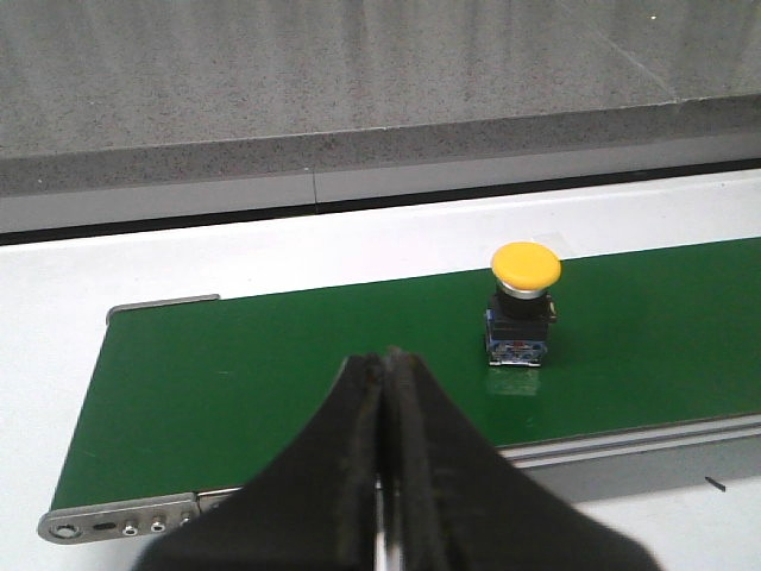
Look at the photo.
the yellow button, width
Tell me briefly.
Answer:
I'd estimate 3.7 cm.
